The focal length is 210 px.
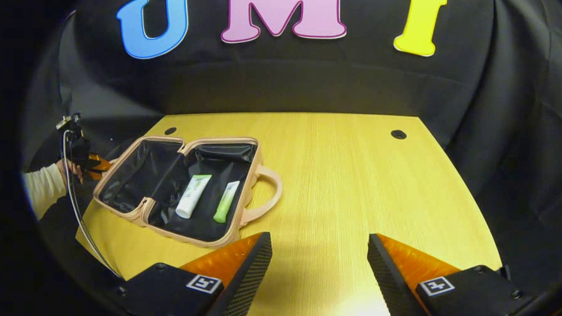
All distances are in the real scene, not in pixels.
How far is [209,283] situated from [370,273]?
33.3 cm

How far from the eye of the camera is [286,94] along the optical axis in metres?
0.665

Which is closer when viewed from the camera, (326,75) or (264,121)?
(326,75)

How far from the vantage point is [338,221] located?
0.389m

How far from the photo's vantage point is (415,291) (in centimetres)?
5.8

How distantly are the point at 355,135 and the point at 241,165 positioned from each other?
0.368m

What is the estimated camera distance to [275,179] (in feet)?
1.493

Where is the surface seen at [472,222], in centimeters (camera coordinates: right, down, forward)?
(43.9, 18.7, 29.4)

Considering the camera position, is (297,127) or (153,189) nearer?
(153,189)

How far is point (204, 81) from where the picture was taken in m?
0.640

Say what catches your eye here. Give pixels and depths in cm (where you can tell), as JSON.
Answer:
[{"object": "pale sleeve", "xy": [45, 189]}, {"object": "white tube", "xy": [193, 196], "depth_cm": 44.1}, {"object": "green tube", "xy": [226, 202], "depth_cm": 42.9}]

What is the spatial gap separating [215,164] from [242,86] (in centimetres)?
31.1

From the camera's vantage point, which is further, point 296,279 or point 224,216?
point 224,216

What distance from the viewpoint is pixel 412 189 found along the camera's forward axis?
1.375 feet

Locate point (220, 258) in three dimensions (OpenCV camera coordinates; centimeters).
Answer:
(-4.0, 7.0, 10.9)

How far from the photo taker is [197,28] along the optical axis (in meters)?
0.462

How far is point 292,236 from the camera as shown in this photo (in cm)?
37.6

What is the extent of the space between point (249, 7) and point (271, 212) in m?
0.602
